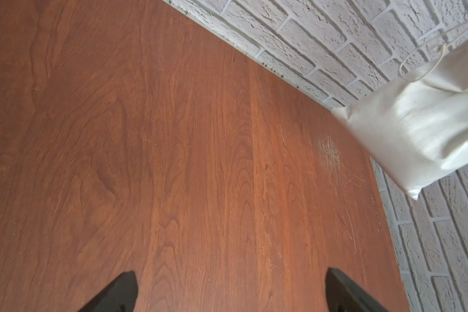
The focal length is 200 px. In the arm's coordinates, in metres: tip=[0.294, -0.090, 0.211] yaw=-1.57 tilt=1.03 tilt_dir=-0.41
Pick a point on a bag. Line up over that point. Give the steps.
Bag: at (432, 125)
Where the gripper would land: (143, 268)
Offset right in the image ≈ 0.296 m
Offset up in the image ≈ 0.166 m
Image right, in the arm's axes = (cos(yaw), sin(yaw)) = (cos(-1.57), sin(-1.57)) = (0.001, -1.000)
Image up, in the arm's axes = (-sin(yaw), cos(yaw)) = (1.000, 0.001)
Move = offset right × image right + offset up × image up = 0.296 × (0.001, -1.000) + 0.166 × (1.000, 0.001) = (0.166, -0.296) m
Target = tip + move = (0.294, -0.090) + (0.166, -0.296) = (0.460, -0.386) m
Length of the move = √(0.166² + (-0.296)²) = 0.339 m
Lined up already (within 0.02 m)? 0.339 ≥ 0.02, so no
